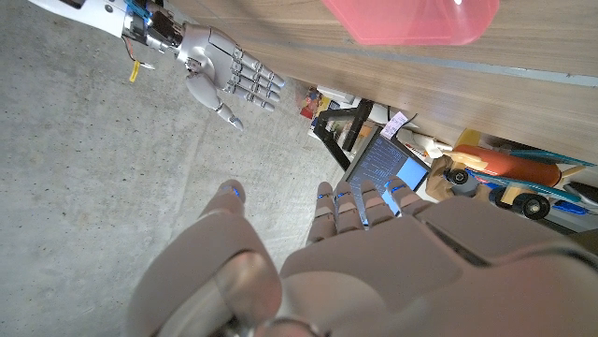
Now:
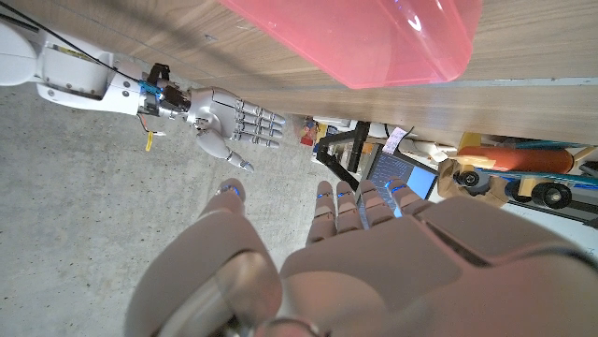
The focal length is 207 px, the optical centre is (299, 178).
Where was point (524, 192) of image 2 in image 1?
[507, 199]
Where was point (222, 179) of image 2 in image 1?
[214, 134]
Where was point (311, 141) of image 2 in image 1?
[311, 114]
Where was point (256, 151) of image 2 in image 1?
[253, 112]
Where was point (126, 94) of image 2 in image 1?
[110, 9]
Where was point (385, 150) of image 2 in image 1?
[383, 133]
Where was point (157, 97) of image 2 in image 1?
[145, 22]
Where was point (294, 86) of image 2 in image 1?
[301, 43]
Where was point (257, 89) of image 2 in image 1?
[262, 41]
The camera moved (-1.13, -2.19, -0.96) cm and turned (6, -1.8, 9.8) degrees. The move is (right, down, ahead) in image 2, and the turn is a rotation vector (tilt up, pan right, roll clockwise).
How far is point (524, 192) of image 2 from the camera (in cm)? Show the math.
Same point in image 1: (507, 199)
Lens distortion: small
Corrected for the turn = (507, 199) rotated by (-6, 1.8, -9.8) degrees = (525, 184)
Shift in y = 184 - 192 = -8 px, too small to triangulate
Depth by eye ≈ 55.6 cm
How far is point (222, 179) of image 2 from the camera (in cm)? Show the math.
Same point in image 1: (214, 134)
Lens distortion: small
Corrected for the turn = (214, 134) rotated by (-6, 1.8, -9.8) degrees = (218, 171)
Shift in y = 171 - 179 = -8 px, too small to triangulate
Depth by eye ≈ 98.1 cm
